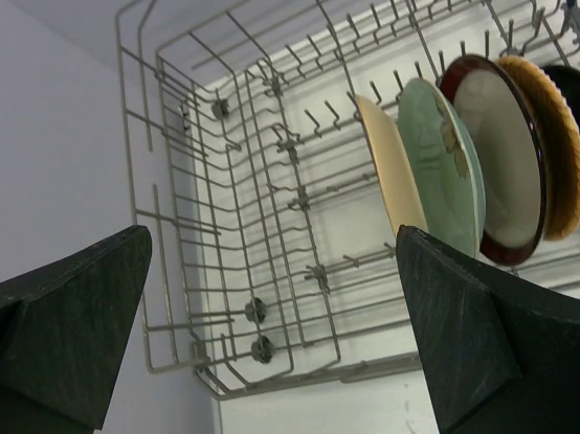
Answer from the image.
Is the end effector positioned to the left of the ribbed tan plate located at (x=562, y=141)? True or false?
=> True.
Assess: does a 6.9 cm forward motion of the gripper leave the fingertips short of the ribbed tan plate located at (x=562, y=141)? True or false?
=> True.
